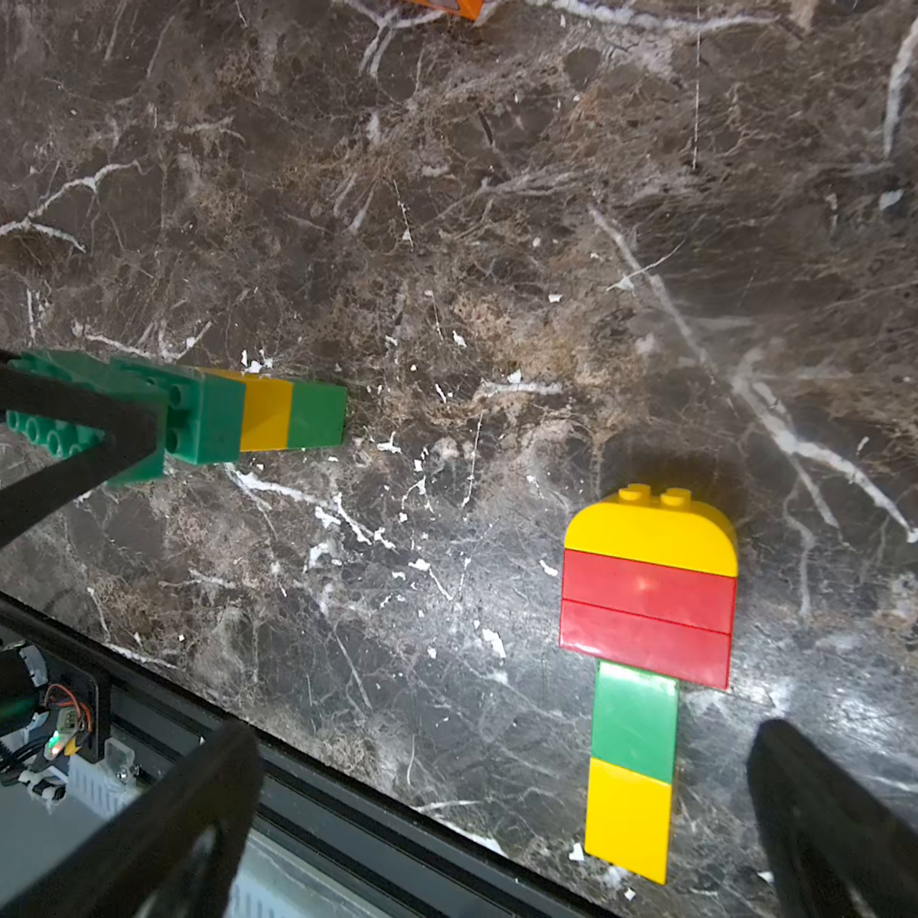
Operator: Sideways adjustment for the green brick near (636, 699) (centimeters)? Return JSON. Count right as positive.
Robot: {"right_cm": 4.9}
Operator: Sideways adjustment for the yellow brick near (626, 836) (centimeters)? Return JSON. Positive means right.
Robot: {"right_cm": 4.7}
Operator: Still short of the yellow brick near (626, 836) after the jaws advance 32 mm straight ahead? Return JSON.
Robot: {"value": true}
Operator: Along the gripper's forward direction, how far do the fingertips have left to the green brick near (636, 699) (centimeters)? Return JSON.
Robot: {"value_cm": 7.5}
